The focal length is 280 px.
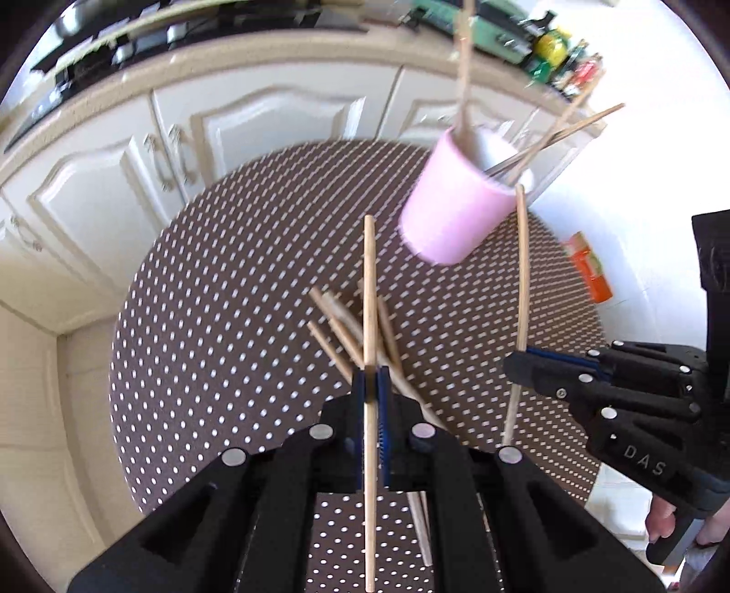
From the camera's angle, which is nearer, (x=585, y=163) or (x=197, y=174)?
(x=197, y=174)

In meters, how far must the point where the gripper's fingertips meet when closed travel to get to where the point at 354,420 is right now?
0.046

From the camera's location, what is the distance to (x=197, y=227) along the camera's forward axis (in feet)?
0.693

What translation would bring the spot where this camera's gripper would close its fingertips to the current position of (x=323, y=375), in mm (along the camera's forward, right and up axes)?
(68, -31, -16)

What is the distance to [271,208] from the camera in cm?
23.7

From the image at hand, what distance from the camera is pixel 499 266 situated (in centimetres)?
27.8

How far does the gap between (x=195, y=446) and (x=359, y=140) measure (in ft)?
1.156

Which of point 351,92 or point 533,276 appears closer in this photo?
point 533,276

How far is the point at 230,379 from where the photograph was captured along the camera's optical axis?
0.180m

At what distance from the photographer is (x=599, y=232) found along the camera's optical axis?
2.386 feet

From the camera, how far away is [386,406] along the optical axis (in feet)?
0.303

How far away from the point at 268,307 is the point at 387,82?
428 mm

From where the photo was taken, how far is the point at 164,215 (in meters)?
0.458

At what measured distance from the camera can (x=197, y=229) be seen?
0.211 m

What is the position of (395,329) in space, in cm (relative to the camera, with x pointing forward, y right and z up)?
(22.3, 2.3, -1.9)

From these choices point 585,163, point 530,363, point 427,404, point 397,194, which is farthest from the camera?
point 585,163

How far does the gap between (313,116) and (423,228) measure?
1.110ft

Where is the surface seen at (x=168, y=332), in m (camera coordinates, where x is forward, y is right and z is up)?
(0.178, -0.153, -0.021)

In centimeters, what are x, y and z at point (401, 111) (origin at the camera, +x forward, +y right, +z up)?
(44.2, 6.8, 36.9)

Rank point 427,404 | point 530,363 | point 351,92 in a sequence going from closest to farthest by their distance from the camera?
point 530,363
point 427,404
point 351,92

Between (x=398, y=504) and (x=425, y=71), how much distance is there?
0.590m

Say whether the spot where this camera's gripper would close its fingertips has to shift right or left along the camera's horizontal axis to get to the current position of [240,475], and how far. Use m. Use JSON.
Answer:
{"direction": "left", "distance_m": 0.032}

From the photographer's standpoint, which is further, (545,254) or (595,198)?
(595,198)

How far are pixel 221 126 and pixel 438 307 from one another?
0.430 meters

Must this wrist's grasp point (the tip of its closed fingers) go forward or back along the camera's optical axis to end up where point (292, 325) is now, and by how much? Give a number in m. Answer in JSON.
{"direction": "forward", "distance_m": 0.075}

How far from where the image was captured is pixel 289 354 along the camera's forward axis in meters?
0.198

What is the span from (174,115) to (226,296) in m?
0.344
